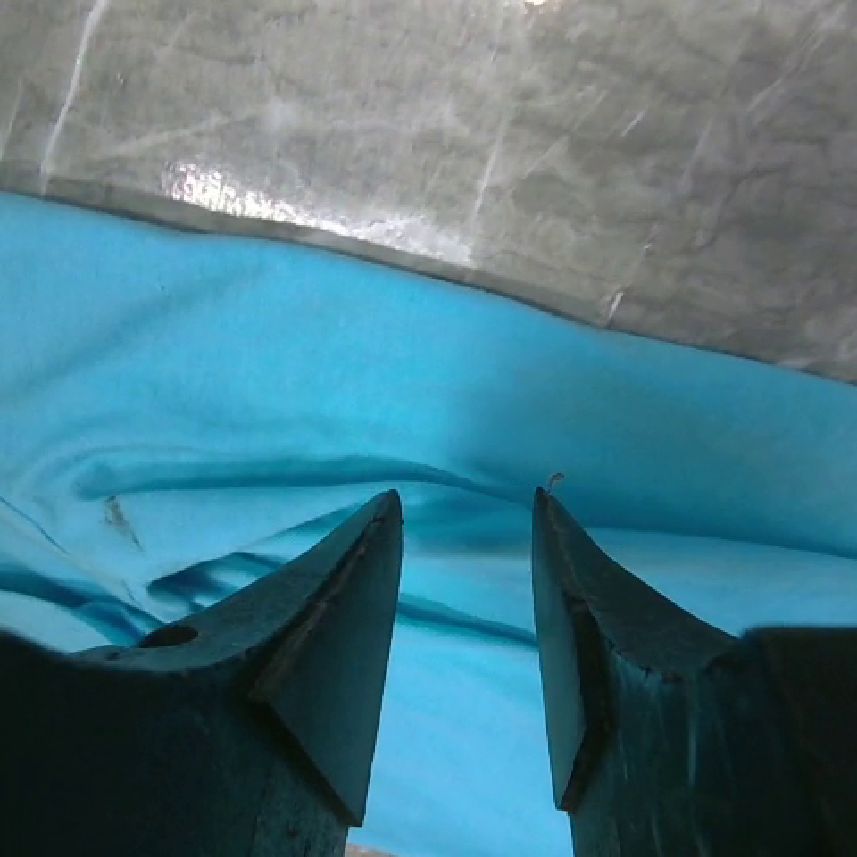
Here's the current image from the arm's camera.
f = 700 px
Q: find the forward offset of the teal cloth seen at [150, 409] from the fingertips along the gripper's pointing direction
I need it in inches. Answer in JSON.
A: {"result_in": 1.5}
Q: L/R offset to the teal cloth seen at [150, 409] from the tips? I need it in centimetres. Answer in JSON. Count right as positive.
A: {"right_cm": -8.3}
